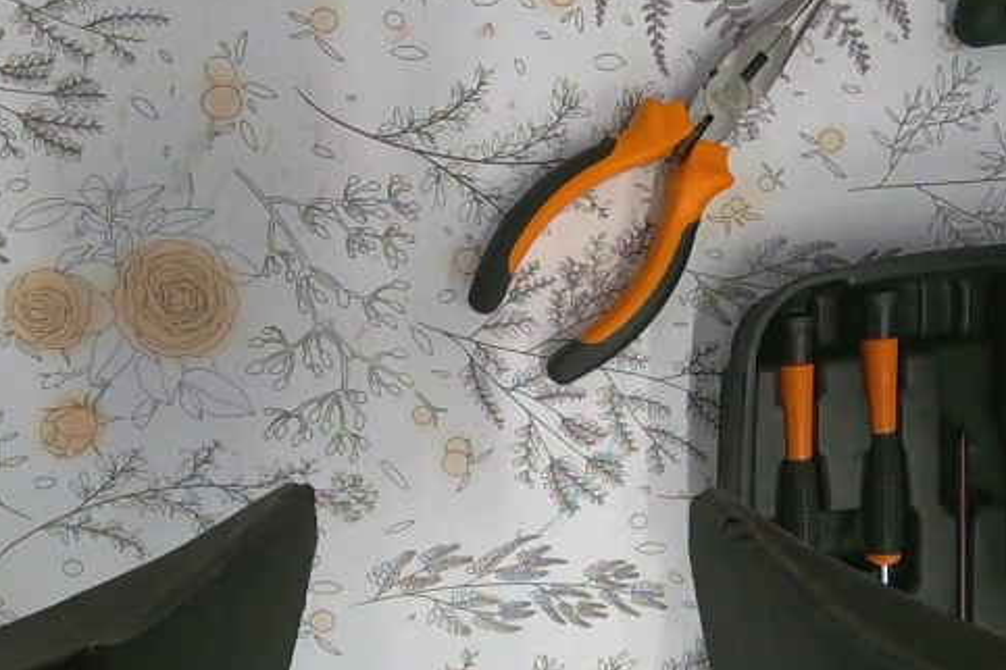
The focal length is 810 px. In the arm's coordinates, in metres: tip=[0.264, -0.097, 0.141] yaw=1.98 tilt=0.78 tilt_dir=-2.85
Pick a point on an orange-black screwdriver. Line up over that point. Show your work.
Orange-black screwdriver: pixel (798, 502)
Where the gripper would land: (461, 412)
Gap right in the image ≈ 0.110 m
Gap up in the image ≈ -0.028 m
Image right, in the arm's axes = (cos(yaw), sin(yaw)) = (cos(1.98), sin(1.98)) = (-0.398, 0.917)
Image up, in the arm's axes = (-sin(yaw), cos(yaw)) = (-0.917, -0.398)
Move = gap right · image right + gap up · image up = 0.110 · (-0.398, 0.917) + (-0.028) · (-0.917, -0.398) = (-0.018, 0.112) m
Target = tip + move = (0.264, -0.097) + (-0.018, 0.112) = (0.246, 0.015) m
Length of the move = √((-0.018)² + 0.112²) = 0.113 m
Lined up already (within 0.02 m)? 0.113 ≥ 0.02, so no
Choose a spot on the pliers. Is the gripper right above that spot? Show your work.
Pliers: pixel (665, 127)
Where the gripper would land: (461, 412)
Gap right in the image ≈ 0.063 m
Gap up in the image ≈ 0.093 m
Image right, in the arm's axes = (cos(yaw), sin(yaw)) = (cos(1.98), sin(1.98)) = (-0.398, 0.917)
Image up, in the arm's axes = (-sin(yaw), cos(yaw)) = (-0.917, -0.398)
Move = gap right · image right + gap up · image up = 0.063 · (-0.398, 0.917) + 0.093 · (-0.917, -0.398) = (-0.110, 0.021) m
Target = tip + move = (0.264, -0.097) + (-0.110, 0.021) = (0.154, -0.076) m
Length of the move = √((-0.110)² + 0.021²) = 0.112 m
Lined up (within 0.02 m)? 0.112 ≥ 0.02, so no
